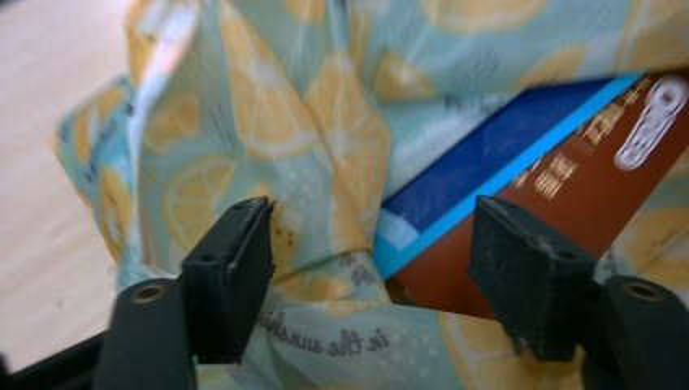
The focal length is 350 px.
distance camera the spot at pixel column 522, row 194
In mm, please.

131

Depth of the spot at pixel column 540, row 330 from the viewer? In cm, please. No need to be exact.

7

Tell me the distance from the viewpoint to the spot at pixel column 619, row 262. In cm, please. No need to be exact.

14

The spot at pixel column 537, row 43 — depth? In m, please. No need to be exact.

0.13

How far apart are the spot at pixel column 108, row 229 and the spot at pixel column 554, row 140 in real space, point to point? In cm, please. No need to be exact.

19

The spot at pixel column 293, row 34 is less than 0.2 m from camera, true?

Yes.

